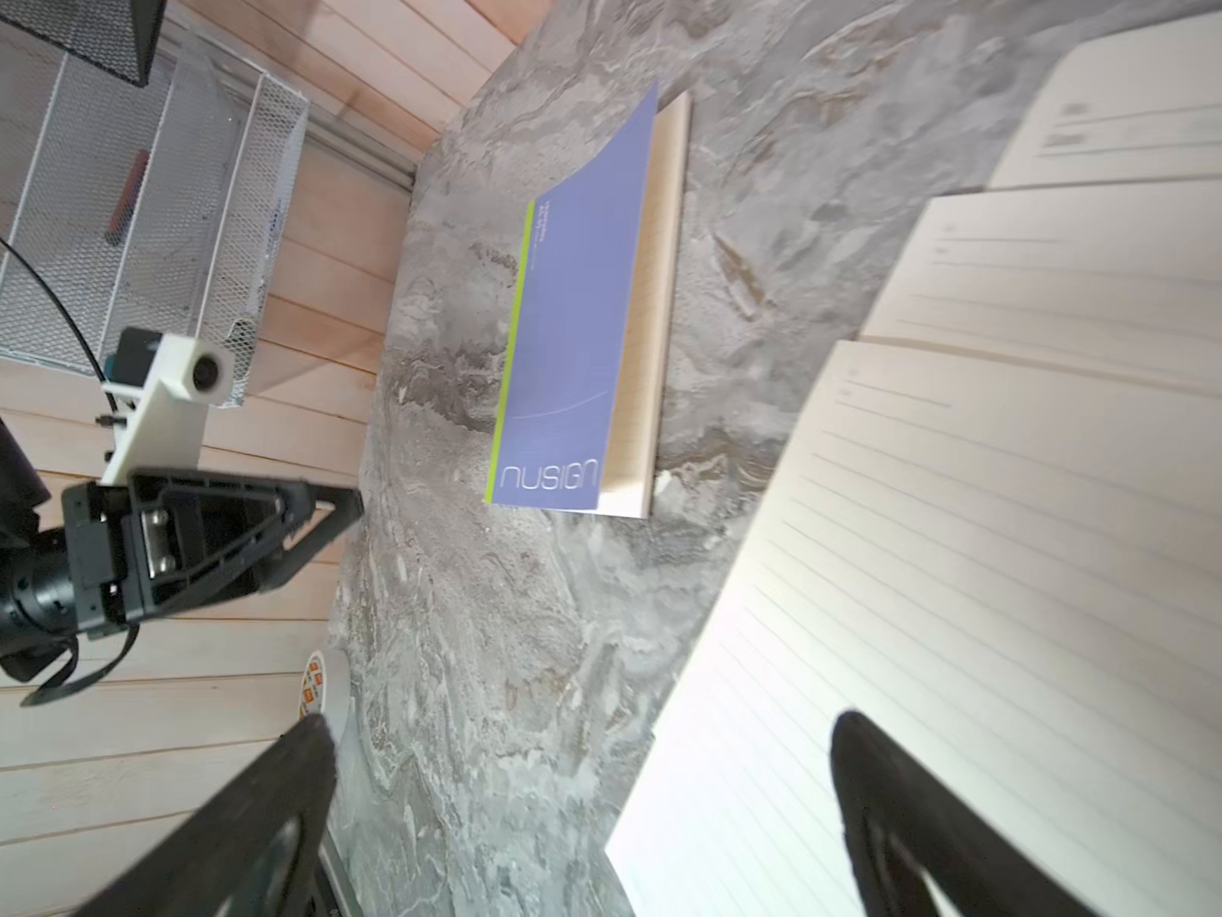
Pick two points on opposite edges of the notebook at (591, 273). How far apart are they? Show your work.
Real size ≈ 22.1 cm
Edges: (567, 510), (605, 146)
Size in pixels = √((605 - 567)² + (510 - 146)²) = 366 px
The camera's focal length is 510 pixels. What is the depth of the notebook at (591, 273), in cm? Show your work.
Distance from the camera = focal length · real size / size in pixels = 510 · 22.1 / 366 = 30.8 cm
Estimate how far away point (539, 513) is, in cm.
32.3
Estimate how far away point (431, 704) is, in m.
0.384
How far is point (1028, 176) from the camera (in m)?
0.154
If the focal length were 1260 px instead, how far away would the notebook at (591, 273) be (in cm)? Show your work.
Distance from the camera = focal length · real size / size in pixels = 1260 · 22.1 / 366 = 76.1 cm
